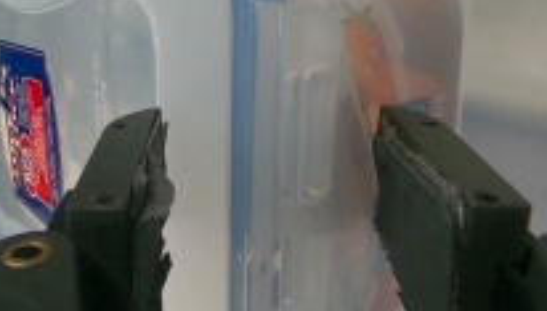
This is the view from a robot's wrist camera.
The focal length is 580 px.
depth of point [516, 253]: 7.6 cm
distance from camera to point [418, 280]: 8.6 cm
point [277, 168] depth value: 8.8 cm
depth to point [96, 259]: 7.1 cm
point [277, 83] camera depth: 8.5 cm
